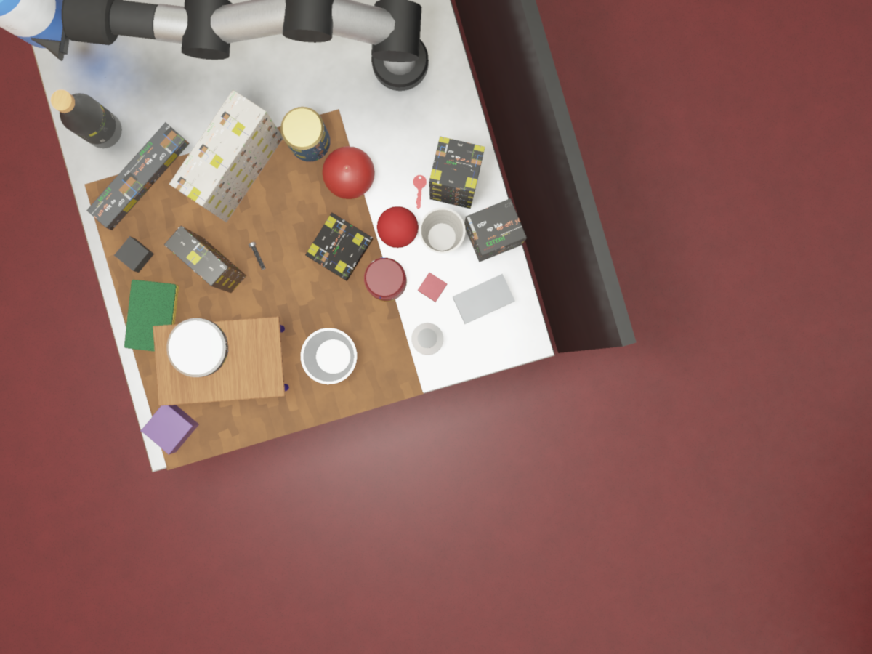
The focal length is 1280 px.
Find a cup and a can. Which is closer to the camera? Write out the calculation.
Cup: at (328, 356), depth: about 203.8 cm
Can: at (197, 347), depth: about 183.5 cm
Depths: 183.5 < 203.8
Answer: can
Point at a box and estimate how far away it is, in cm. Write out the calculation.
Pixel: (338, 246)
Endpoints: (318, 233), (360, 259)
Apparent size = sqrt((360 - 318)^2 + (259 - 233)^2) = 49 px
Actual size: about 7.8 cm
Distance from the camera = focal length * actual size / apparent size = 1280 * 7.8 / 49 = 203.8 cm
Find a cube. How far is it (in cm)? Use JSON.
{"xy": [432, 287], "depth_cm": 201.2}
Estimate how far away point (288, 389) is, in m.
2.033
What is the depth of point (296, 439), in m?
2.731
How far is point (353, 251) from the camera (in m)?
2.016
